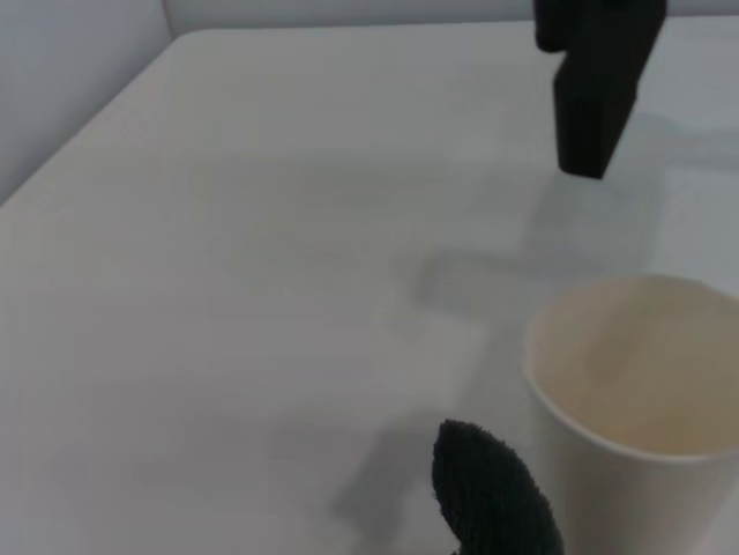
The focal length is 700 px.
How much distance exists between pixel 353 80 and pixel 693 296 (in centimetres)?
41.0

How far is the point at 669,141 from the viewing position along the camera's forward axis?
45.9cm

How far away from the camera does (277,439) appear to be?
294 millimetres

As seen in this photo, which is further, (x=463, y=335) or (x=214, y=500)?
(x=463, y=335)

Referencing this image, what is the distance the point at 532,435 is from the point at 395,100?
32.9 centimetres

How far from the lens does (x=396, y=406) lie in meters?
0.303

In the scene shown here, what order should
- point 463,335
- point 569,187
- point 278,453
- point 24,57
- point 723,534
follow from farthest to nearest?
point 24,57
point 569,187
point 463,335
point 278,453
point 723,534

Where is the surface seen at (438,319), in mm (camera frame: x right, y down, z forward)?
(37, 19, 344)

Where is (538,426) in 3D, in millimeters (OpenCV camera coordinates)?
(51, 42, 203)

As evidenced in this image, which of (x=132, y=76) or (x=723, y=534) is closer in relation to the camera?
(x=723, y=534)

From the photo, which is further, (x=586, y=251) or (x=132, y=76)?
(x=132, y=76)

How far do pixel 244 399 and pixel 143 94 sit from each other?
1.204 feet

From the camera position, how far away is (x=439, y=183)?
442mm

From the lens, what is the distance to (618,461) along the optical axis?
17.9 centimetres

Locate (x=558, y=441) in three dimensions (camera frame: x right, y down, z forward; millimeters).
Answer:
(54, 44, 193)

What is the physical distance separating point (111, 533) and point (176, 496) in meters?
0.026

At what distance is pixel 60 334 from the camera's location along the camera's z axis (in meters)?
0.357

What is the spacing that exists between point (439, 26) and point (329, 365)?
17.19 inches

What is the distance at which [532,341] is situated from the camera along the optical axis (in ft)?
0.697

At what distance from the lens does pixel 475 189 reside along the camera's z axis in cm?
43.3

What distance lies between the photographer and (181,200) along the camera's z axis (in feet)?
1.476

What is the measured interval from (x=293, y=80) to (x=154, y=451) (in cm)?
37.7

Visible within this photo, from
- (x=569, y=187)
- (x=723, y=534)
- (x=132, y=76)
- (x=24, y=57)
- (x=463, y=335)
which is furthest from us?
(x=132, y=76)
